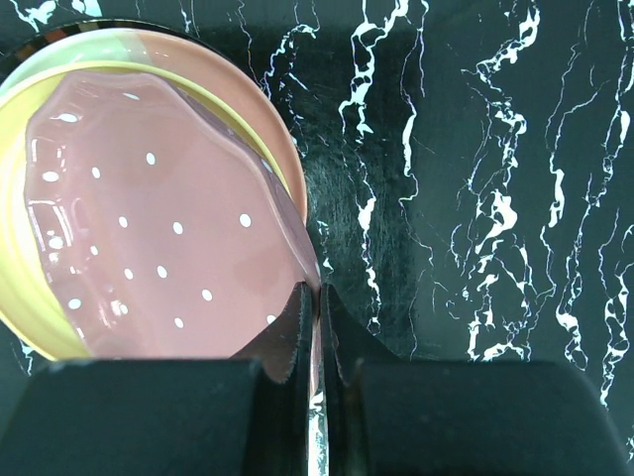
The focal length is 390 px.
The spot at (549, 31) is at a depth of 306 millimeters.
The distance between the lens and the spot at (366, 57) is 292 millimeters.
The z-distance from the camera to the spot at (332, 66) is 291 millimeters.
